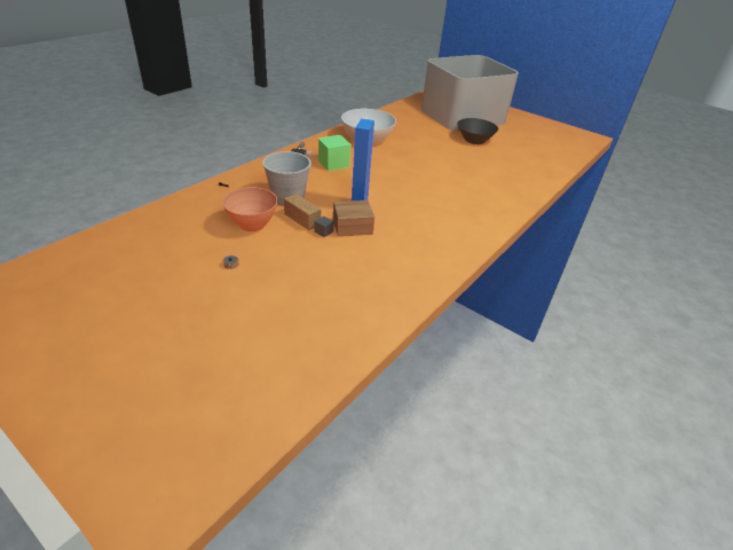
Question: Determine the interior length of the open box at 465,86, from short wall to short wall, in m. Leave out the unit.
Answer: 0.18

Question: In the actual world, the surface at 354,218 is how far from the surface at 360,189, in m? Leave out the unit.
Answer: 0.08

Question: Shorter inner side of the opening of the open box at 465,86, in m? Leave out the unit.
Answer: 0.17

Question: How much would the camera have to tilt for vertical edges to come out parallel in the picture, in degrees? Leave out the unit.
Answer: 39

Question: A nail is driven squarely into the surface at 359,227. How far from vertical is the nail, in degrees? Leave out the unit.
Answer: 90

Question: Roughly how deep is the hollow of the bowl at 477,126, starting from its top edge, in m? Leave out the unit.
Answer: 0.03

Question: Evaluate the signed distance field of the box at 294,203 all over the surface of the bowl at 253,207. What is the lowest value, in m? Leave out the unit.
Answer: 0.02

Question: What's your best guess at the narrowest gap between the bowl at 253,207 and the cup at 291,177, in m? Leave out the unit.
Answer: 0.03

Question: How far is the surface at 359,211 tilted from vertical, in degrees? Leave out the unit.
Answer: 89

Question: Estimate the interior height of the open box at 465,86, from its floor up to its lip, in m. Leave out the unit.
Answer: 0.13

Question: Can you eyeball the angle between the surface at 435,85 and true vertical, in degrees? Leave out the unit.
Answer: 0

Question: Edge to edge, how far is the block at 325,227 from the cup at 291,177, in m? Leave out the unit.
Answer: 0.09

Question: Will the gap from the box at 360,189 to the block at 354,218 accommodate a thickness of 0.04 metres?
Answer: No.

